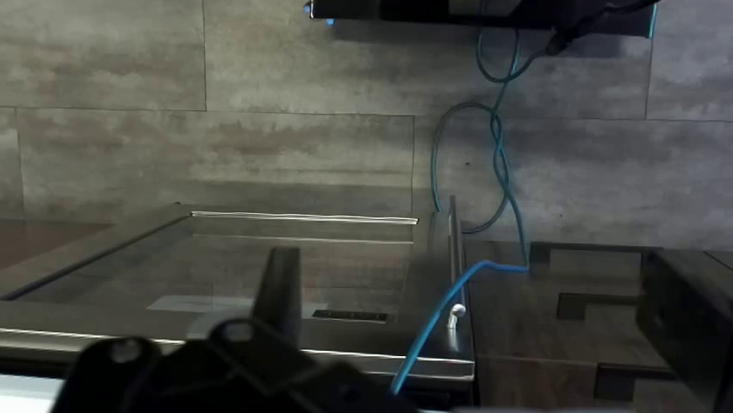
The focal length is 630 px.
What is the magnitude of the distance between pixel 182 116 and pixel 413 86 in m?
0.52

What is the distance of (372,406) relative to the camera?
0.09 metres

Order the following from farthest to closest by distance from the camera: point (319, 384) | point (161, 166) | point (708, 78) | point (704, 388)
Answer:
point (161, 166) > point (708, 78) > point (704, 388) > point (319, 384)

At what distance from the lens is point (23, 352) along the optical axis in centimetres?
60.3

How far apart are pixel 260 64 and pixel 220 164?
0.785 feet

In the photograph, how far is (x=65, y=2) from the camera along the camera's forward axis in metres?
1.38

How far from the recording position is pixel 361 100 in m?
1.33

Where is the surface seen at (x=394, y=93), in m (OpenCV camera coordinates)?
(0.059, -0.236, 1.323)

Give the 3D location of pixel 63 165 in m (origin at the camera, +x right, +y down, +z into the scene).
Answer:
(-0.708, -0.095, 1.454)

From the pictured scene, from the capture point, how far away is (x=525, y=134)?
52.14 inches

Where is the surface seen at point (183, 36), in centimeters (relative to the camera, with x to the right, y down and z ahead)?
(-39.8, -36.8, 135.8)

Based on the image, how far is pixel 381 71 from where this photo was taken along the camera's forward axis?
1318mm

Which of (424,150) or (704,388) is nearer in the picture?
(704,388)

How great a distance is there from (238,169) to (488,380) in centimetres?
89.5

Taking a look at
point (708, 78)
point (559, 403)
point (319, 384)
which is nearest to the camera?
point (319, 384)

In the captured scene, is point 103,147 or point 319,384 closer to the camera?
point 319,384

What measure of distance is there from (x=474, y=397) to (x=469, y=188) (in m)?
0.81

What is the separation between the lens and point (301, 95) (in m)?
1.35

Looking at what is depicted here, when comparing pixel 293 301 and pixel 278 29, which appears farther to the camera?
pixel 278 29

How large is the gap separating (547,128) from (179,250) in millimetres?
778

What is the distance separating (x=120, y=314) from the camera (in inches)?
25.93

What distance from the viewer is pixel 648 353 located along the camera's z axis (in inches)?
27.56

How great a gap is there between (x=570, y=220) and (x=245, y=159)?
0.71 metres
